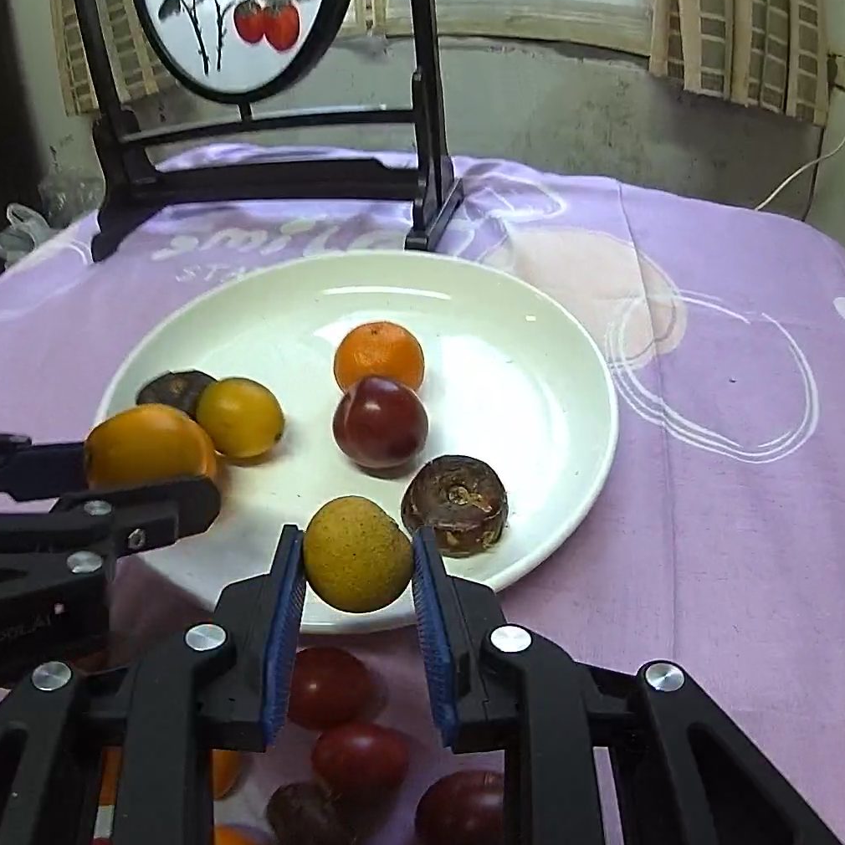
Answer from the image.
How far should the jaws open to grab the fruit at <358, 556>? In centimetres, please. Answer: about 2.4 cm
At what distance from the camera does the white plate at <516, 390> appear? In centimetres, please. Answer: about 26.3 cm
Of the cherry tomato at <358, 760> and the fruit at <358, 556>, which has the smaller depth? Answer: the fruit
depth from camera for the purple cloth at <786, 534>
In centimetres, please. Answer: about 17.5 cm
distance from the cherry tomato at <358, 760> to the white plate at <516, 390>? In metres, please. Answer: about 0.195 m
